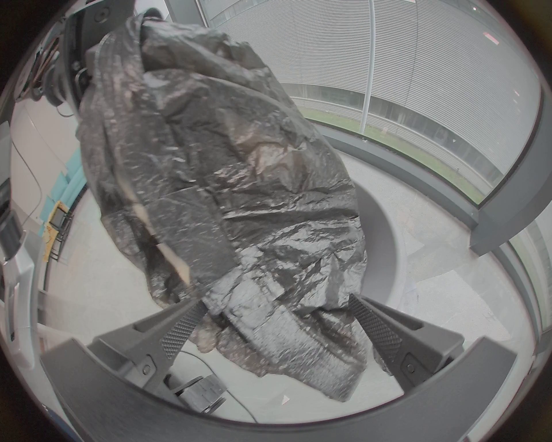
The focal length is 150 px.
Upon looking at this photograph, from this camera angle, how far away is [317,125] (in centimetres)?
59.3

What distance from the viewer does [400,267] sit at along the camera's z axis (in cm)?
10.7

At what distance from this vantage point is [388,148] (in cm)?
44.1
